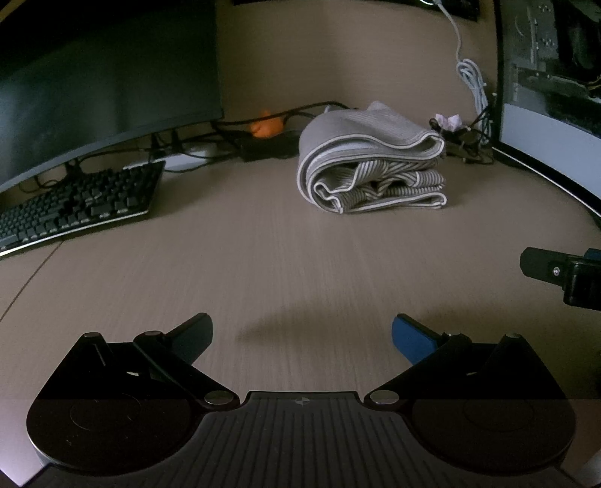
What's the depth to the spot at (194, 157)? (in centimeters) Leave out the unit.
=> 43.7
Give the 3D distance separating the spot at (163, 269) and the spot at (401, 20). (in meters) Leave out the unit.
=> 0.559
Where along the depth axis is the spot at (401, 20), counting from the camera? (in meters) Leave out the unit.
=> 0.374
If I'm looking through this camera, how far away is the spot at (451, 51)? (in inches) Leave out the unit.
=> 15.8
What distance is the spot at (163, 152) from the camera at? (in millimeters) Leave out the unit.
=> 442
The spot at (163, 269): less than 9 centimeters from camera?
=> Nope.
